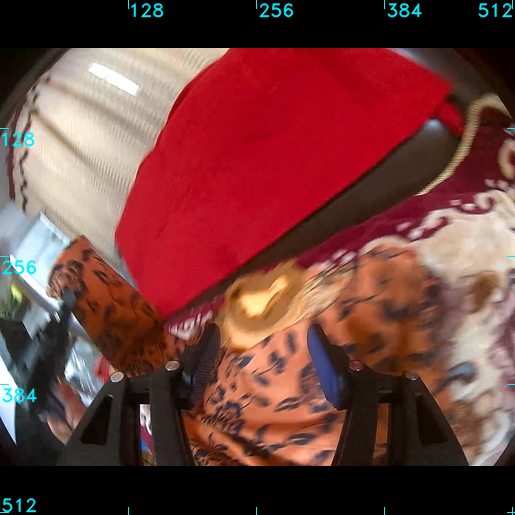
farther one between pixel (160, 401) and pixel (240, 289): pixel (240, 289)
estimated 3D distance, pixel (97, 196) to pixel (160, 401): 1.17 meters
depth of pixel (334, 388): 0.07 meters
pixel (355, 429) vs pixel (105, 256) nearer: pixel (355, 429)
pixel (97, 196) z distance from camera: 0.74 meters
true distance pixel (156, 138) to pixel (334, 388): 0.84 meters
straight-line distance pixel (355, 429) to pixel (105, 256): 1.50 meters
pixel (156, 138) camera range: 0.55 meters
